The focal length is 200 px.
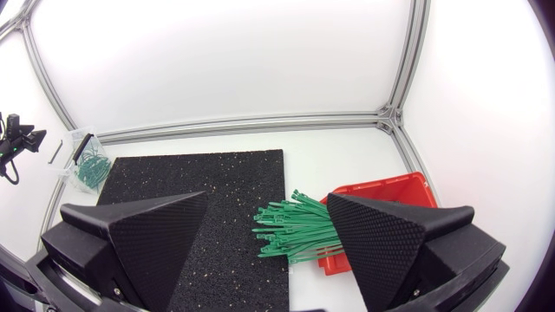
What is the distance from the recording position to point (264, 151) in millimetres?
527

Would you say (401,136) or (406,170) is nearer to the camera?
(406,170)

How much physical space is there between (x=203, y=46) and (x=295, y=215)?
441 millimetres

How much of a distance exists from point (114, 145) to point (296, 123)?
2.371 feet

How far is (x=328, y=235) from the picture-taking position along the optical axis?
308 mm

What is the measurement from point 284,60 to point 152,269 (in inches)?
19.85

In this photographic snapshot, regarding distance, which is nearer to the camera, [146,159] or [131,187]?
[131,187]

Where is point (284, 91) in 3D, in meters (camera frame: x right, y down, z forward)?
(0.042, -0.155, 0.543)

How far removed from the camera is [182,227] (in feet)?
0.247

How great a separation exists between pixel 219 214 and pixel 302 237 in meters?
0.204

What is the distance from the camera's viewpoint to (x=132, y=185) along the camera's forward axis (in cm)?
48.1

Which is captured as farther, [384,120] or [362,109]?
[362,109]

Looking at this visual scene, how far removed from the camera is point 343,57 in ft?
1.494

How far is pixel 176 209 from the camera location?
0.071 metres

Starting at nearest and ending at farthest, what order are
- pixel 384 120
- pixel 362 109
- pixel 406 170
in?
1. pixel 406 170
2. pixel 384 120
3. pixel 362 109

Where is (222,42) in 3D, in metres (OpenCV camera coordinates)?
(-0.115, -0.255, 0.429)

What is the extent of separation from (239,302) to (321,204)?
24.9 cm

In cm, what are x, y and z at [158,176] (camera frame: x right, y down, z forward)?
(-31.7, 8.7, 49.7)

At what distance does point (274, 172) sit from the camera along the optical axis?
0.480 m

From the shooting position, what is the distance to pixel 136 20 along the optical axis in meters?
0.344

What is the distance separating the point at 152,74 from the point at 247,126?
13.22 inches

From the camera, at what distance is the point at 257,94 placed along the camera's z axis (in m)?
0.550

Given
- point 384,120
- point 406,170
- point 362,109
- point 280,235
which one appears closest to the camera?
point 280,235
